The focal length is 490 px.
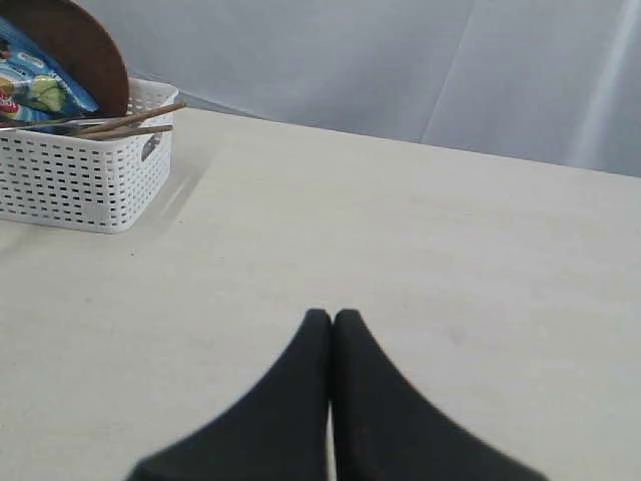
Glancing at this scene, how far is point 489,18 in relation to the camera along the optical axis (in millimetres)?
829

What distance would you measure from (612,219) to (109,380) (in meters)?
0.531

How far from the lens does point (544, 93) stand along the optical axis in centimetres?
87.4

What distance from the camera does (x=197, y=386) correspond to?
12.35 inches

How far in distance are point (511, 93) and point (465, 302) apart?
1.962 feet

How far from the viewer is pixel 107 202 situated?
0.418 meters

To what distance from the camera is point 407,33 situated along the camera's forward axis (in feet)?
2.859

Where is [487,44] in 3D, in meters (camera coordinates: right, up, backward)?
(0.286, 0.301, -0.849)

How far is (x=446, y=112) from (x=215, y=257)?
640 millimetres

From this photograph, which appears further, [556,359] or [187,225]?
[187,225]

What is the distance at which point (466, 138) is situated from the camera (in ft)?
3.079

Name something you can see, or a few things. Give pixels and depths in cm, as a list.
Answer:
- basket (85, 175): 40.3 cm

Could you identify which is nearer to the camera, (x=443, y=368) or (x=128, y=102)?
(x=443, y=368)

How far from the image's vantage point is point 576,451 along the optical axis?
30.8 centimetres

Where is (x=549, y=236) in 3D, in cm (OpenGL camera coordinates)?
(23.8, -1.6, -51.4)

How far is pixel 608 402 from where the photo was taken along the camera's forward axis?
13.48 inches

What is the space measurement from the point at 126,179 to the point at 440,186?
0.343 metres

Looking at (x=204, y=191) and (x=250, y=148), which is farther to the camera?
(x=250, y=148)
